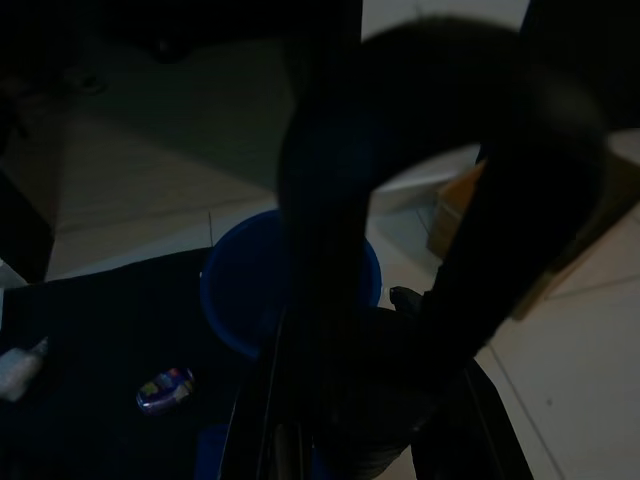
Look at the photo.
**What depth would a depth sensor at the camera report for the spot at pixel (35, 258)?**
81.0 cm

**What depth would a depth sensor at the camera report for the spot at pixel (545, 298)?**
79.1 cm

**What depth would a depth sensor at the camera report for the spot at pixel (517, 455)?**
6.1 cm

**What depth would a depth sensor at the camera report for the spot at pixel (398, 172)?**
4.3 cm

